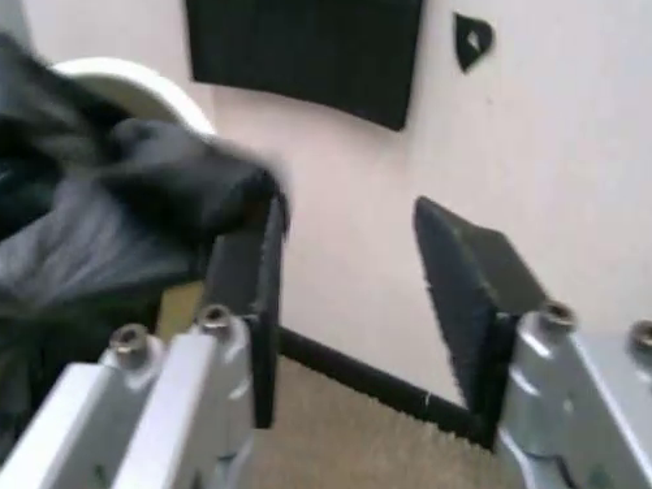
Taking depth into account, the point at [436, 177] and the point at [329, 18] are 8 inches apart.
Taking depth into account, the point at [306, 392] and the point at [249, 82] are 17 inches apart.
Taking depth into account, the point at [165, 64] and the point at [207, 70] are 4 inches apart.
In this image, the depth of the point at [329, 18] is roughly 20 inches.
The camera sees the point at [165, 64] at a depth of 25 inches.
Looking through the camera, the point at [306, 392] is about 31 inches away.
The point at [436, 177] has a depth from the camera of 22 inches.
